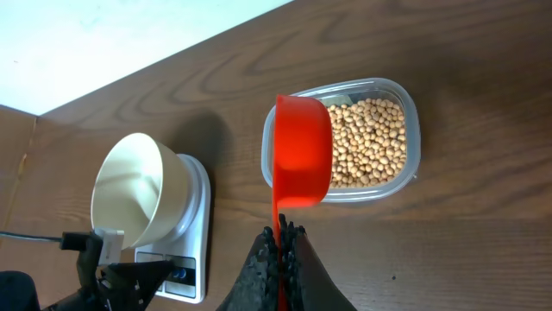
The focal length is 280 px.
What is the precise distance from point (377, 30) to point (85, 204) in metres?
0.689

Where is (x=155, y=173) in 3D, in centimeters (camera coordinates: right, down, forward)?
(-19.3, 3.1, 45.9)

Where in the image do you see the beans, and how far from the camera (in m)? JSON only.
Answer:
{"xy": [371, 142], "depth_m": 0.277}

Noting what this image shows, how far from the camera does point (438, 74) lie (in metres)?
0.310

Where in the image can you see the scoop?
[302,150]

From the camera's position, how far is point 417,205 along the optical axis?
0.289 m

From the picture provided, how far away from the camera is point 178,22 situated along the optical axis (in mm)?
513

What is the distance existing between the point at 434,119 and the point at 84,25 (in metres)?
0.618

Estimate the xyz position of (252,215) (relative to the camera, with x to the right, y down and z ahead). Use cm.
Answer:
(-3.0, 8.6, 39.3)

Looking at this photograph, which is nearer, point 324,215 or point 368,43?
point 324,215

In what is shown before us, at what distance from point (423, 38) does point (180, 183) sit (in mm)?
362

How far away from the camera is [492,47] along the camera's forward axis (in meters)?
0.289

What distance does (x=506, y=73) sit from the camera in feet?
0.907

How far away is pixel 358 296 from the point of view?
29.6 cm

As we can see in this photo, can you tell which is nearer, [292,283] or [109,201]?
[292,283]

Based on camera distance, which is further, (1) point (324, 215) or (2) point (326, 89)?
(1) point (324, 215)

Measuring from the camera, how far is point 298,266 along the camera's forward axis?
0.071m

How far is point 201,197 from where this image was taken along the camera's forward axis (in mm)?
422

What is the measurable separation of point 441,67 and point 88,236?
1.518ft
